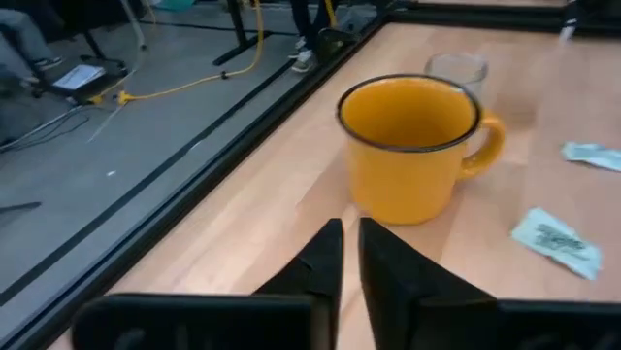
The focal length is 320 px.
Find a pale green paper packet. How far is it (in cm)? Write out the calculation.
Pixel: (541, 232)
Edges: (552, 258), (569, 227)
Size in the image = √((569 − 552)² + (258 − 227)²) = 35 px
True size ≈ 2.9 cm
Depth = focal length × true size ÷ size in the image = 320 × 2.9 ÷ 35 = 26.5 cm
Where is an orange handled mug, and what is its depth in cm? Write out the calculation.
Pixel: (410, 116)
Edges: (348, 158), (503, 131)
Size in the image = √((503 − 348)² + (158 − 131)²) = 157 px
True size ≈ 13.5 cm
Depth = focal length × true size ÷ size in the image = 320 × 13.5 ÷ 157 = 27.5 cm
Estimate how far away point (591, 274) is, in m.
0.233
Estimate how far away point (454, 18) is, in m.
0.608
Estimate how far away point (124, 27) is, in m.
3.993
